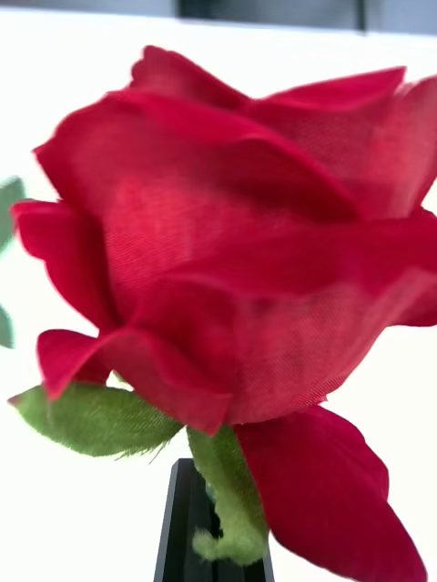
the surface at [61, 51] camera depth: 28.3 centimeters
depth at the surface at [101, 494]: 27.1 centimeters
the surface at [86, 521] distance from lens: 26.9 centimeters
